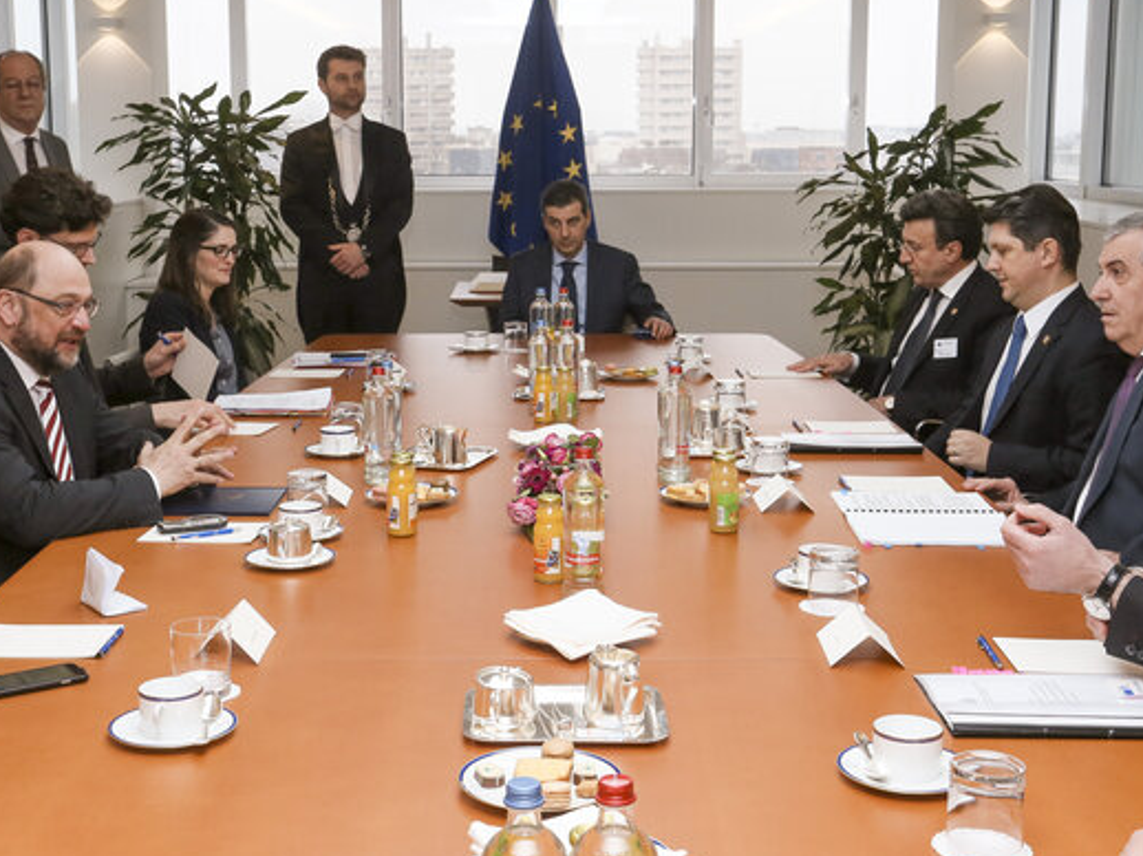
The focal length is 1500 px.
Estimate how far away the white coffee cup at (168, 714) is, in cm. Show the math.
Opposite edges: (172, 675), (172, 744)
Physical span ≈ 8.9 cm
Span in pixels = 744 - 675 = 69 px
Distance from the camera = focal length * physical span / span in pixels = 1500 * 8.9 / 69 = 193.5 cm
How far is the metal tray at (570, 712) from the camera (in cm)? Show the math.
Opposite edges: (463, 713), (668, 716)
Physical span ≈ 27.0 cm
Span in pixels = sqrt((668 - 463)^2 + (716 - 713)^2) = 205 px
Distance from the camera = focal length * physical span / span in pixels = 1500 * 27.0 / 205 = 197.6 cm
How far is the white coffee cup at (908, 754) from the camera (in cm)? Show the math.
Opposite edges: (863, 748), (943, 748)
Physical span ≈ 9.7 cm
Span in pixels = 943 - 863 = 80 px
Distance from the camera = focal length * physical span / span in pixels = 1500 * 9.7 / 80 = 181.9 cm
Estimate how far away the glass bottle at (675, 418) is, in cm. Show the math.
Opposite edges: (674, 360), (674, 485)
Physical span ≈ 29.9 cm
Span in pixels = 485 - 360 = 125 px
Distance from the camera = focal length * physical span / span in pixels = 1500 * 29.9 / 125 = 358.8 cm
